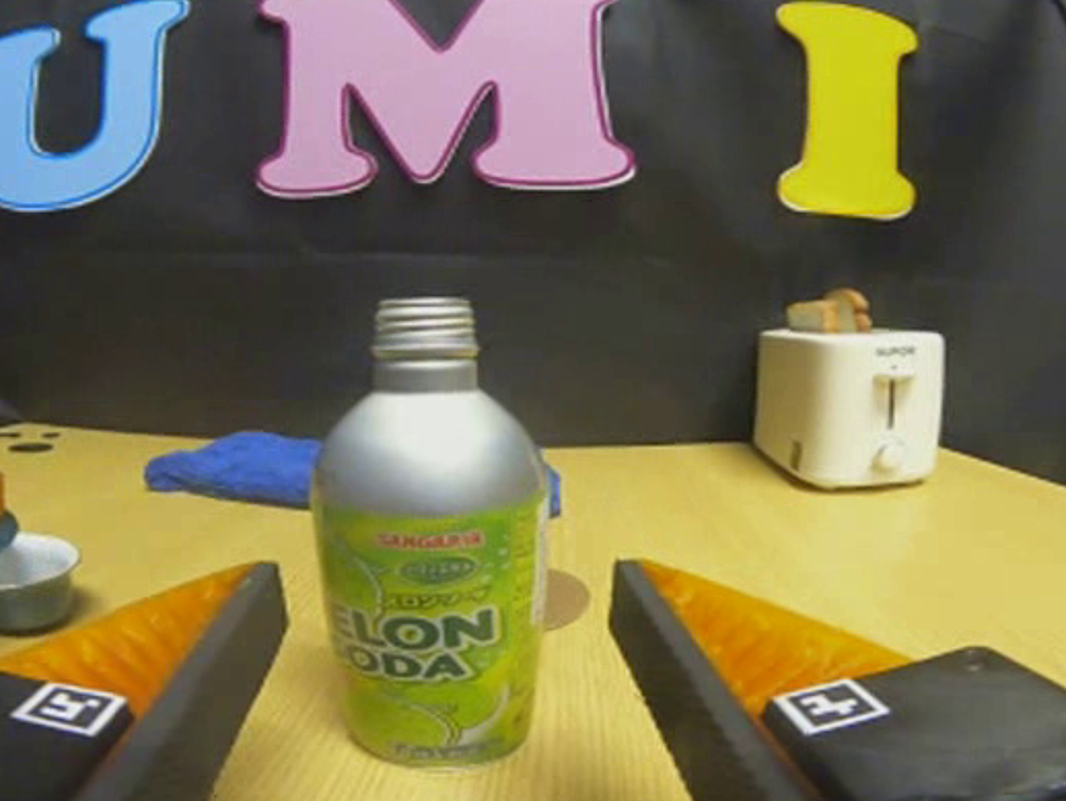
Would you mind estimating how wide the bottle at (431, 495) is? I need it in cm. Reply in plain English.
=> Measured across, the bottle at (431, 495) comes to 6.2 centimeters.
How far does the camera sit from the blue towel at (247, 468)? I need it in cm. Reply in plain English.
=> Along the camera's viewing axis, the blue towel at (247, 468) is 53.6 centimeters out.
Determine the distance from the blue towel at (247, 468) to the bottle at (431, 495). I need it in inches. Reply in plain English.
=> A string stretched from the blue towel at (247, 468) to the bottle at (431, 495) would measure 16.6 inches.
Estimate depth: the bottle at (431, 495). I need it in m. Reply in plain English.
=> The distance from the camera to the bottle at (431, 495) is 0.160 meters.
